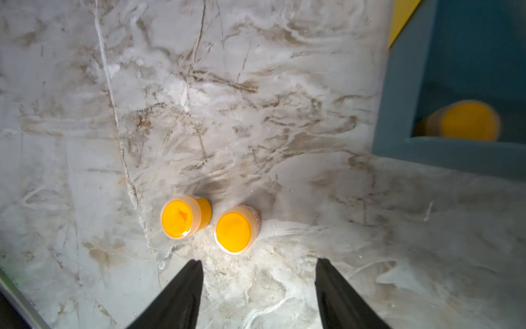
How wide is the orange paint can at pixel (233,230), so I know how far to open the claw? 3.3 centimeters.
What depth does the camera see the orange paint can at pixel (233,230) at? 14.5 centimeters.
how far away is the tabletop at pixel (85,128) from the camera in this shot 23.0 centimeters.
